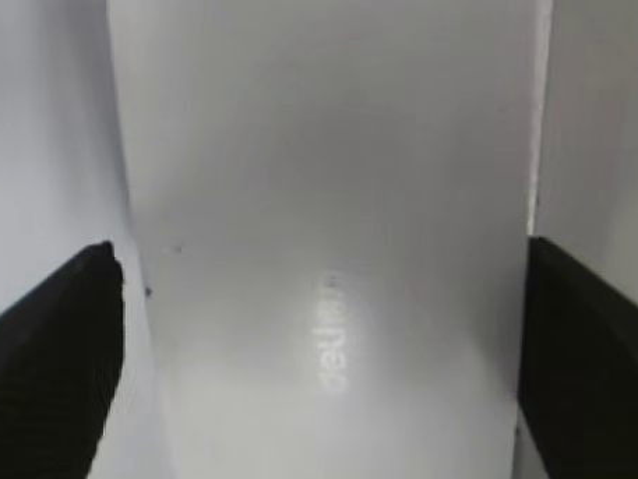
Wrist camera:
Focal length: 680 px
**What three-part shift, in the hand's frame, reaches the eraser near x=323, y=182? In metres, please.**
Move 0.002 metres to the right, 0.026 metres up and 0.011 metres back.

